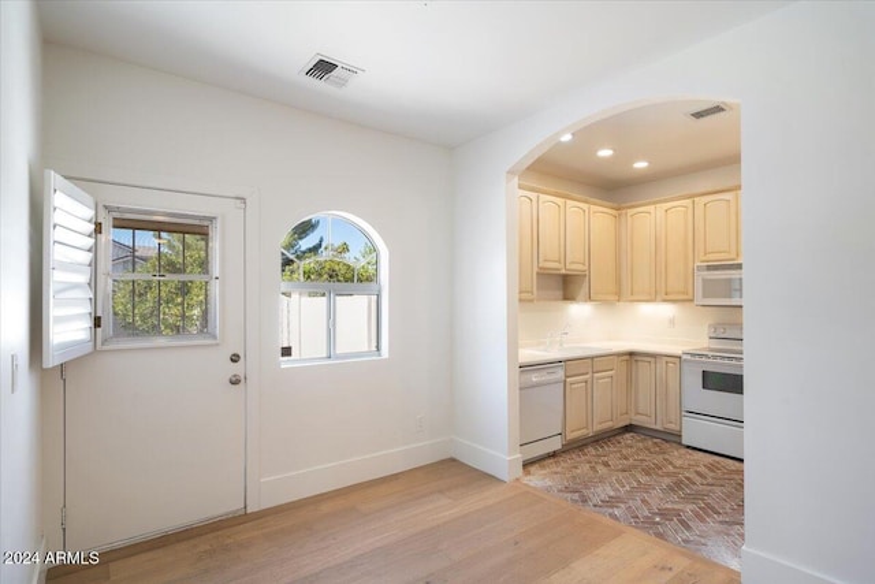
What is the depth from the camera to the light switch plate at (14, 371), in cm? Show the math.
Edges: (14, 353), (14, 393)
Physical size across the line of sight ≈ 14.4 cm
Size in pixels = 393 − 353 = 40 px
Focal length ≈ 450 px
Distance = focal length × physical size ÷ size in pixels = 450 × 14.4 ÷ 40 = 162.0 cm
